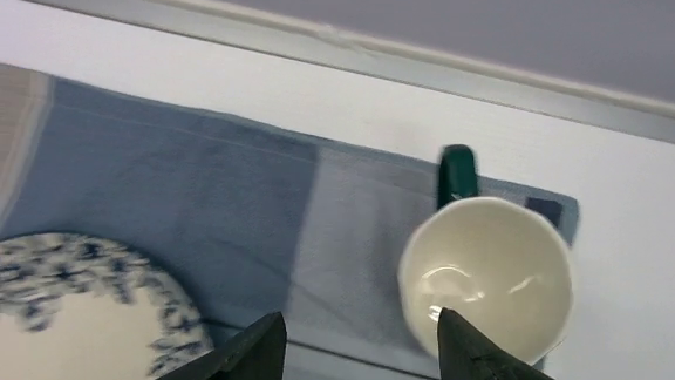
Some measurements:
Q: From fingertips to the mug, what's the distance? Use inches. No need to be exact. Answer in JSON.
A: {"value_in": 3}
